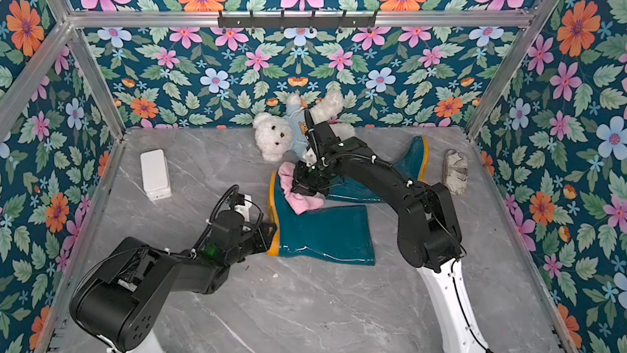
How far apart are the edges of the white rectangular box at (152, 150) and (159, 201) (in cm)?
15.7
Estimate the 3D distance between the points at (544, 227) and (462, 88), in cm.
45.2
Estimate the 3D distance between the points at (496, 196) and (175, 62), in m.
1.036
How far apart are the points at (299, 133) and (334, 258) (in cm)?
38.7
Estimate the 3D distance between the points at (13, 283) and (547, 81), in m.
1.337
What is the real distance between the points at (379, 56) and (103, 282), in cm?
90.4
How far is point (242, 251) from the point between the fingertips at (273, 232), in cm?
14.8
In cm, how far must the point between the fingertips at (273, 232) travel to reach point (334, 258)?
16.5
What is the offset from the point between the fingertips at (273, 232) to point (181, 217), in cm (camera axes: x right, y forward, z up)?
-25.6, 8.2, 2.7
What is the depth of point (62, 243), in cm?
97.0
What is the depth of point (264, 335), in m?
0.833
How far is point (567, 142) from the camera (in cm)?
88.1
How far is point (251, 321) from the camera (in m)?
0.848
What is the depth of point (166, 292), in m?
0.498
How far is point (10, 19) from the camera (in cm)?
78.4
